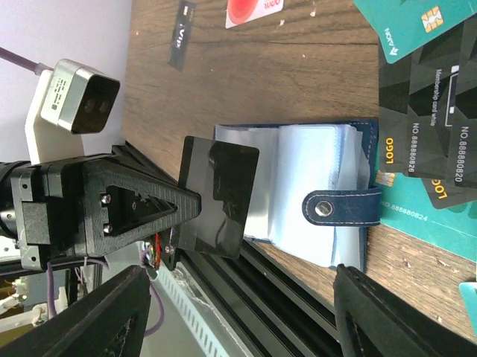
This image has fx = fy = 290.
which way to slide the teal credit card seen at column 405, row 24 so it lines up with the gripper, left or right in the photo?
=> Left
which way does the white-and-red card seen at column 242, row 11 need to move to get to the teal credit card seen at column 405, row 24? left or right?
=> Right
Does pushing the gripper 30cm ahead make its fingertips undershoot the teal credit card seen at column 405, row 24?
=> Nope
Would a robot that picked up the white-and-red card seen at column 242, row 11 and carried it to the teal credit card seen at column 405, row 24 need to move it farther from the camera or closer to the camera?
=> Closer
